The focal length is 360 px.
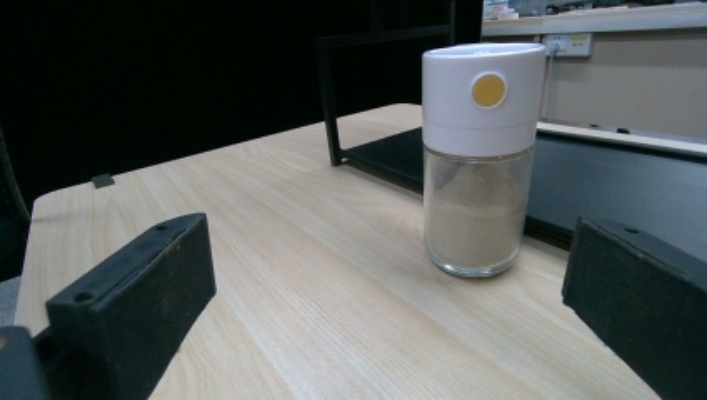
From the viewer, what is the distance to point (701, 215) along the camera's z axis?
0.247 metres

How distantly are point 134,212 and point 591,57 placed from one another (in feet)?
5.055

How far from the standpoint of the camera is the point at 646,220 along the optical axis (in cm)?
24.7

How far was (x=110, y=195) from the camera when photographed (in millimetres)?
398

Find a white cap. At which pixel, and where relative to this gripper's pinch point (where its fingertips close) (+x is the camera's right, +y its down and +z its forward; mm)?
(472, 124), offset (50, -44, 66)

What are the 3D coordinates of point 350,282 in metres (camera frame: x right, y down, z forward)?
(-0.001, 0.051, 0.224)

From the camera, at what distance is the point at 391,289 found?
0.706 feet

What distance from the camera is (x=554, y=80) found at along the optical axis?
4.716ft

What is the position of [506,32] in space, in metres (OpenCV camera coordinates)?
(0.631, -0.691, 1.486)

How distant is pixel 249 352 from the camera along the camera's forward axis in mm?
183

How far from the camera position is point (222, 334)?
195mm

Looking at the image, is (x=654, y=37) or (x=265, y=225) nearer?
(x=265, y=225)

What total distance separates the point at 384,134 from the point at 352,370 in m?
0.390

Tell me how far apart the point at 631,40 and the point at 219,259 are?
1527mm

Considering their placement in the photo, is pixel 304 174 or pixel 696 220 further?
pixel 304 174

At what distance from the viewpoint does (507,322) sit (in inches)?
7.20

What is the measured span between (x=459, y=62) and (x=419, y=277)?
0.407 feet

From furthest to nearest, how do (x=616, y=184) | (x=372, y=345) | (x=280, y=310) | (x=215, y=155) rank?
(x=215, y=155) > (x=616, y=184) > (x=280, y=310) > (x=372, y=345)
